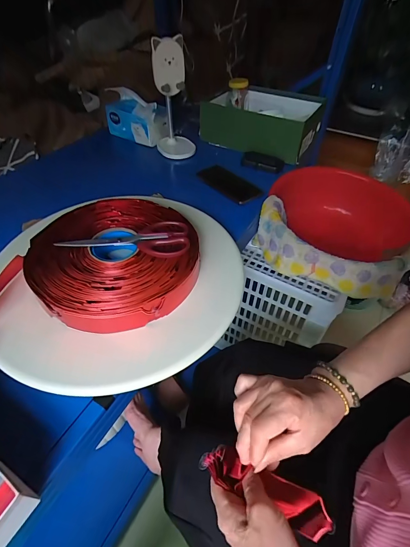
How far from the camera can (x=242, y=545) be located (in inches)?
9.82

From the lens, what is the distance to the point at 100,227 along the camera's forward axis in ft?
1.616

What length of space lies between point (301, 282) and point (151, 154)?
21.98 inches

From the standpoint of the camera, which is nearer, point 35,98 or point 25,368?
point 25,368

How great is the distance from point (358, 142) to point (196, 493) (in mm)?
1603

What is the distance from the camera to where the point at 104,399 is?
0.359 meters

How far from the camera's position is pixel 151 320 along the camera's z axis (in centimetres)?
40.8

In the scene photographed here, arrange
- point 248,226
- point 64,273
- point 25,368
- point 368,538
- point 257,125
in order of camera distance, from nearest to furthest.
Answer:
point 368,538 → point 25,368 → point 64,273 → point 248,226 → point 257,125

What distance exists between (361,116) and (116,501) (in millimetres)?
1827

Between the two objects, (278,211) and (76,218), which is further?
(278,211)

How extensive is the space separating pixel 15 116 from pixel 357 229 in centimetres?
134.8

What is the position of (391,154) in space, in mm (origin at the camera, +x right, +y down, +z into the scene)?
(820, -525, 1279)

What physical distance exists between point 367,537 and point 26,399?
38.9 cm

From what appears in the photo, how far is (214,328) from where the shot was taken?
0.413m

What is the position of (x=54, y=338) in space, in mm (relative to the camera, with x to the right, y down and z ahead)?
(-201, 88, 390)

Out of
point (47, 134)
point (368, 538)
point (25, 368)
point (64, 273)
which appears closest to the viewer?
point (368, 538)

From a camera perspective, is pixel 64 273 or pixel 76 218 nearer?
pixel 64 273

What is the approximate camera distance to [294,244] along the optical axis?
0.562m

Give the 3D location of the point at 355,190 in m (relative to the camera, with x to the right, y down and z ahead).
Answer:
(0.373, -0.206, 0.722)

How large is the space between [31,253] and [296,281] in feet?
1.724

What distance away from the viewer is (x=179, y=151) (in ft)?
2.673

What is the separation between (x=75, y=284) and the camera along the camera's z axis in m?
0.404

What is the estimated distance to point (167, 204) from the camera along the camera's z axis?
2.016 ft
